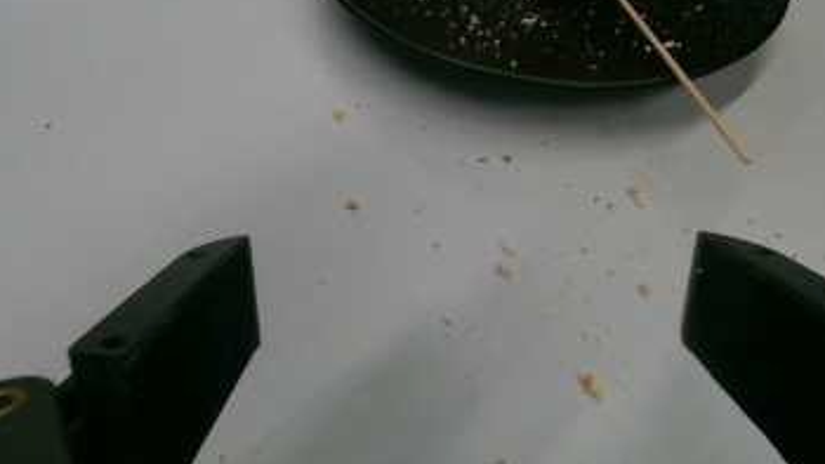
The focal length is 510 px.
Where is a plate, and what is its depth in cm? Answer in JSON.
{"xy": [484, 27], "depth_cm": 20.6}
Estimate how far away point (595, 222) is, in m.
0.170
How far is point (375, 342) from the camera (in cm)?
14.6
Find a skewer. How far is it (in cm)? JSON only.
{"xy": [691, 88], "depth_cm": 16.9}
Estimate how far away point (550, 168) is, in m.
0.182
